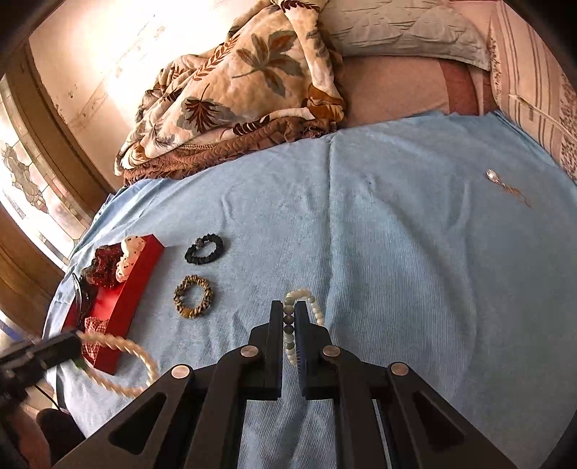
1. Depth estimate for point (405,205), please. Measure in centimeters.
I'd say 22.0 cm.
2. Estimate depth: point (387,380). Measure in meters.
0.062 m from the camera.
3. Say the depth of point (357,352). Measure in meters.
Looks like 0.151 m.
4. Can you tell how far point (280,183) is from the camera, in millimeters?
Roughly 332 mm from the viewpoint.
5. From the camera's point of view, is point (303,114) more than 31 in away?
no
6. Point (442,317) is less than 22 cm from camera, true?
yes
